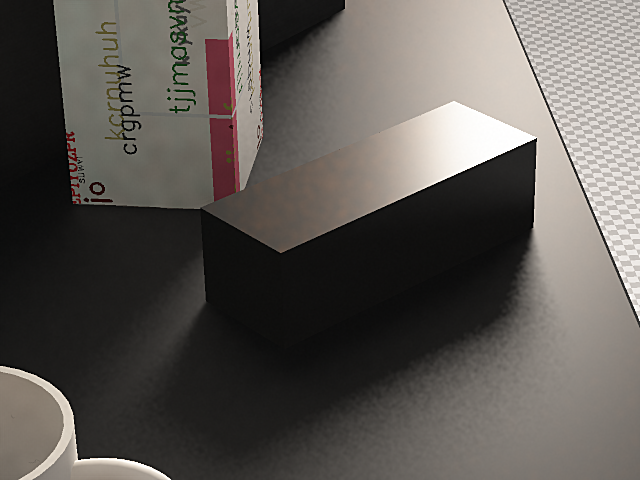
Operator: How much distance separates the camera from the spot at (543, 270)? Tell me briefly.
Robot: Roughly 79.9 cm.
Operator: Give me the depth of the spot at (257, 475). Tell me briefly.
Robot: 68.1 cm or so.
Operator: If I'm looking through this camera, how far away is the spot at (510, 211)? Tell me briefly.
Robot: Around 81.6 cm.
Operator: the camera and the spot at (431, 265) less than 100 cm apart? (Y/N)
Robot: Y.
